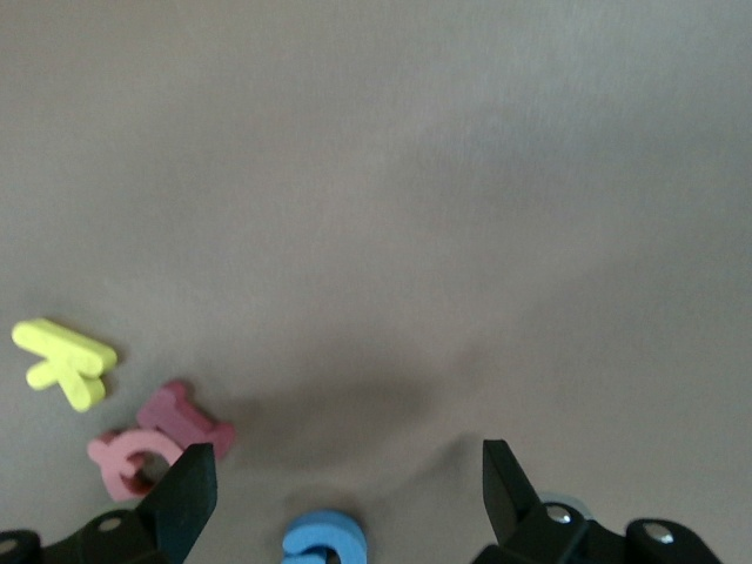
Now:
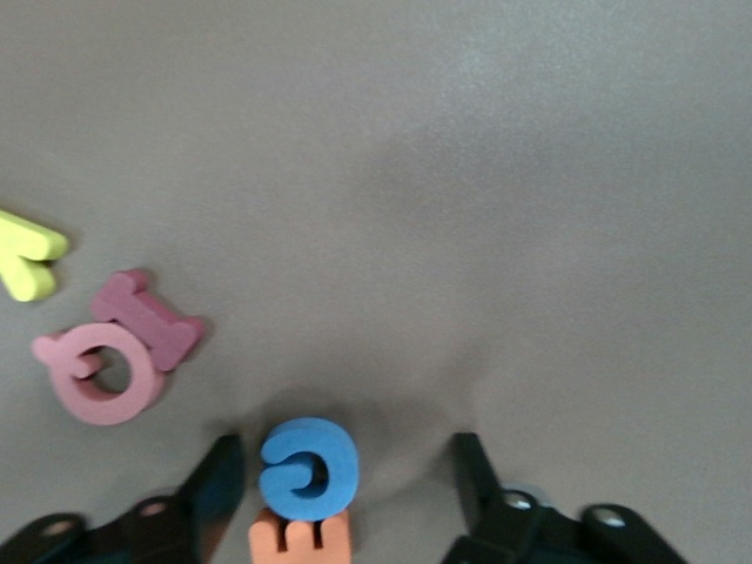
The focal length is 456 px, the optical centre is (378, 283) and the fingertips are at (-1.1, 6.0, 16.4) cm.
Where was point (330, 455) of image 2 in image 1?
[342, 548]
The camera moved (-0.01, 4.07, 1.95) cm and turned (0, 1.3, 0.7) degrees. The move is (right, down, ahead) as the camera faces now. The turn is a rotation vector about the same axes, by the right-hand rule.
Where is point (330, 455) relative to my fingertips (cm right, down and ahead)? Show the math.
In image 1: (342, 548)
Lens distortion: small
Corrected for the turn = (342, 548) rotated by (0, -1.3, -0.7) degrees = (335, 549)
Disparity in y = 549 - 455 = 94 px
Pixels from centre = 549 - 283 = 266 px
Depth = (focal length · move down - pixels from centre · move ahead) / disparity = (456 · 4.07 - 266 · 1.95) / 94 = (1855.92 - 518.7) / 94 = 1337.22 / 94 = 14.2 cm
Right of the camera = (x - centre x) · depth / focal length = (330 - 378) · 14.2 / 456 = -1.5 cm
Down from the camera = (y - centre y) · depth / focal length = (455 - 283) · 14.2 / 456 = 5.4 cm
Offset = (right, down, depth) - fingertips = (-1.5, 5.4, 14.2) - (-1.1, 6.0, 16.4) = (-0.4, -0.6, -2.2) cm
Would the fingertips close on that exact spot? yes
